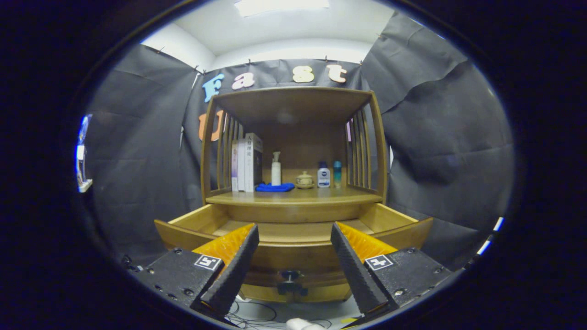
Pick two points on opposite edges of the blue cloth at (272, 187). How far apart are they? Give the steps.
True span ≈ 16.0 cm
Opposite edges: (257, 187), (294, 187)
Span in pixels = 294 − 257 = 37 px
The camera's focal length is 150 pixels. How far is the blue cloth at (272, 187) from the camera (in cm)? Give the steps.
Distance = focal length × true span ÷ span in pixels = 150 × 16.0 ÷ 37 = 64.9 cm
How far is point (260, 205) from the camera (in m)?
0.39
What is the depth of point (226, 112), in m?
0.52
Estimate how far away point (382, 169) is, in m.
0.38
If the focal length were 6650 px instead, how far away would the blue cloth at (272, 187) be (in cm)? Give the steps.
Distance = focal length × true span ÷ span in pixels = 6650 × 16.0 ÷ 37 = 2875.7 cm
